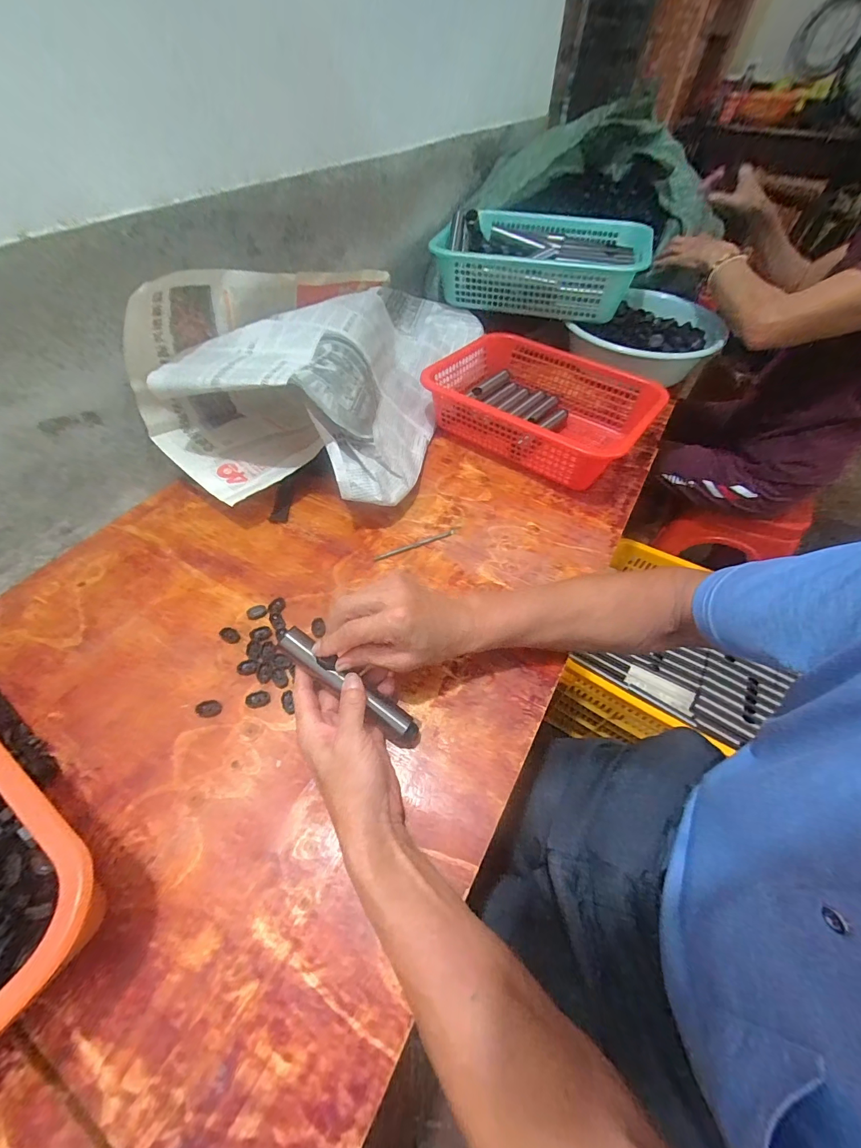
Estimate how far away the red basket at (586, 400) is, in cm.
67.7
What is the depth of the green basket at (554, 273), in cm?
76.4
